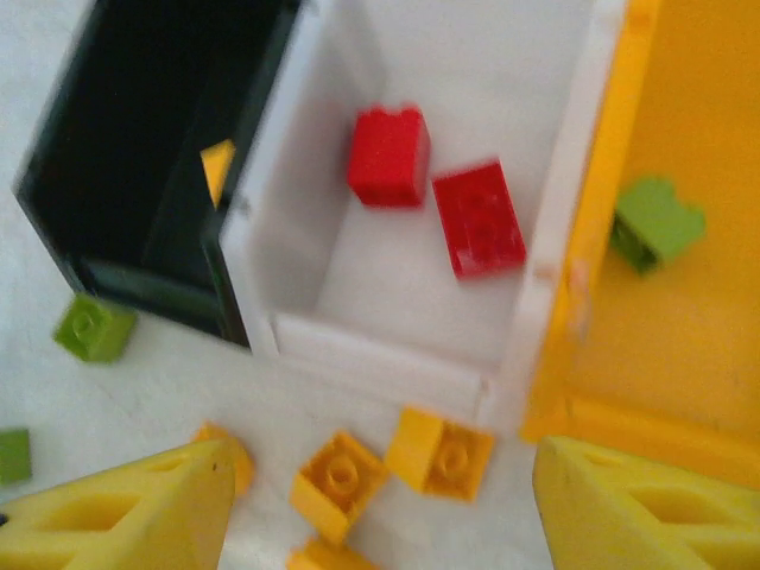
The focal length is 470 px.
Q: Coming at the green lego at pixel (93, 331) from the side nearest the gripper: is that from the left or right in the image?
a) right
b) left
A: a)
Q: Where would you grab the green lego at pixel (93, 331), its left or right side, to pull it in toward the middle of the image?
a) left
b) right
A: b)
